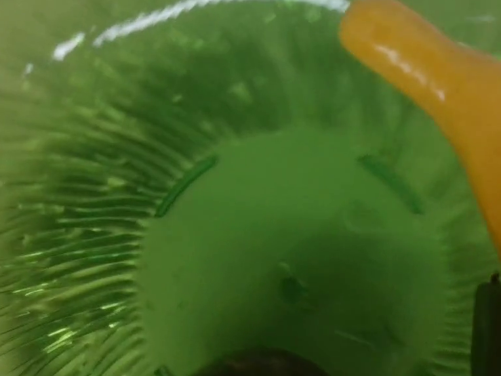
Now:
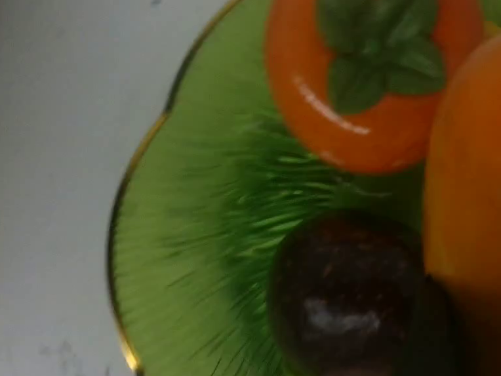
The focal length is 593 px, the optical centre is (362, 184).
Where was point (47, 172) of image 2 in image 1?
out of view
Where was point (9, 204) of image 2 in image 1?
out of view
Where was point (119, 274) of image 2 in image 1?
out of view
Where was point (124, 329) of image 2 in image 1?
out of view
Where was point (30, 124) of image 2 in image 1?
out of view
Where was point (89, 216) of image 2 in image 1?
out of view
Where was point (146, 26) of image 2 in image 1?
out of view
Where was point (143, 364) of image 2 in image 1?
out of view
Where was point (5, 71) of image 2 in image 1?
out of view
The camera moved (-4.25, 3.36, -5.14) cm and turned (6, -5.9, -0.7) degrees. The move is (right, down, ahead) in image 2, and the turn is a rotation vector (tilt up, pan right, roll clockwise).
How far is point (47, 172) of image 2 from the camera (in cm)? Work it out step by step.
Match in image 1: out of view, so can't triangulate
Estimated depth ≈ 27.7 cm
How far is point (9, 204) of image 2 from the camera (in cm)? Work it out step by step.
Match in image 1: out of view, so can't triangulate
Estimated depth ≈ 27.6 cm
